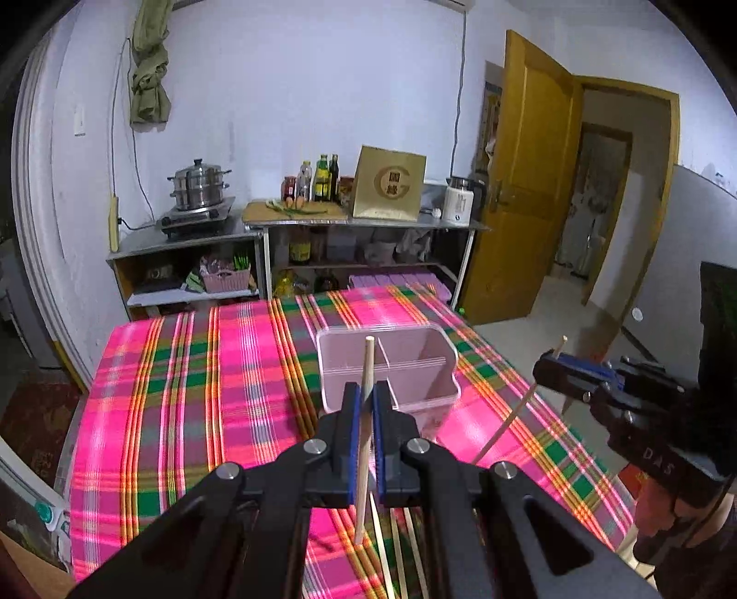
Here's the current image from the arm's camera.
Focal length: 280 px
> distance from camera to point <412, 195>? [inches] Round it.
45 inches
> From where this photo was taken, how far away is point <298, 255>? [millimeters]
1479 millimeters
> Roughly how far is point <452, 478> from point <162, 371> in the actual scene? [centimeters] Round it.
50 centimeters
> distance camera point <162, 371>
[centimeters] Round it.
39 centimeters
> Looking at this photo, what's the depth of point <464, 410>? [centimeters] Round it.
40 centimeters
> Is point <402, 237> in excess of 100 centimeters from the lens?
Yes
